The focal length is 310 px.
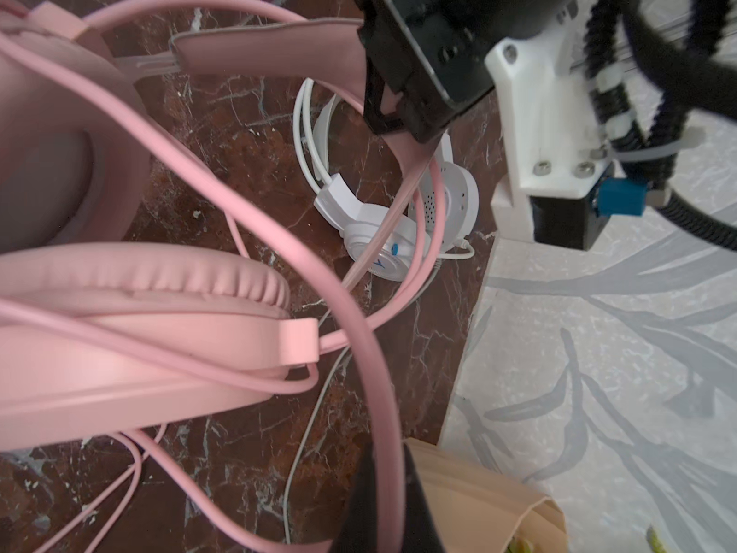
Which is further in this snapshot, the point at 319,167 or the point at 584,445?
the point at 584,445

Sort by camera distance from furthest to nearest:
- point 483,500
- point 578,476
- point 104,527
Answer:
point 578,476 → point 483,500 → point 104,527

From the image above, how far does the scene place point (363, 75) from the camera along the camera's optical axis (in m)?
0.18

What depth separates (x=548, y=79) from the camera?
4.84 inches

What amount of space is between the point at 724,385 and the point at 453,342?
300 millimetres

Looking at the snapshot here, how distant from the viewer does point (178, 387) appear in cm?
9.0

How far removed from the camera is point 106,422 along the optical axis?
84mm

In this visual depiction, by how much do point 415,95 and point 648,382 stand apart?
442mm

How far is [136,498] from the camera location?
0.25 m

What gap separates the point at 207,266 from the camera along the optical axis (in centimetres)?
9.7

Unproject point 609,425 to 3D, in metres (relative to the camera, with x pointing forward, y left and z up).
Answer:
(0.372, -0.299, -0.172)

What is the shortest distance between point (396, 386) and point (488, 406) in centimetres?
17.6

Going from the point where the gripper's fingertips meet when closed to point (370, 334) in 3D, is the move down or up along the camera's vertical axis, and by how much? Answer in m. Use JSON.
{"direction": "up", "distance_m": 0.037}

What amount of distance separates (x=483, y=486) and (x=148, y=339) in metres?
0.33

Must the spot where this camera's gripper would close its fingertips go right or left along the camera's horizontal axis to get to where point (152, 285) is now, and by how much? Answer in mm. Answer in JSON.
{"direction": "left", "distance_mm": 63}

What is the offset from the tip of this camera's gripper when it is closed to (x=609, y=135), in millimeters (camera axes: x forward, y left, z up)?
(18, -86, 100)

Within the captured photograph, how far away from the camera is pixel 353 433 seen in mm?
375

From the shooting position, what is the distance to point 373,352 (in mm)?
79

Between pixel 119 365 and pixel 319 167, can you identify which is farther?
pixel 319 167

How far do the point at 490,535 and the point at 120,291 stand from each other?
0.31m

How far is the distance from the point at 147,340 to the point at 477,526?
29.8 centimetres

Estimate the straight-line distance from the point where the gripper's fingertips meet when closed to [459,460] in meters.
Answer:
0.31

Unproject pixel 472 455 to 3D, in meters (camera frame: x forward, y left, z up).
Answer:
(0.473, -0.162, -0.260)

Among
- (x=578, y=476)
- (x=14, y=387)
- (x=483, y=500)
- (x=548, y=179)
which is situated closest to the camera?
(x=14, y=387)

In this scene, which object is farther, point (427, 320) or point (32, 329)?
point (427, 320)

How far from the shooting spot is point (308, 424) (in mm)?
337

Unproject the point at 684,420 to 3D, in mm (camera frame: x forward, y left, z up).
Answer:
(327, -349, -148)
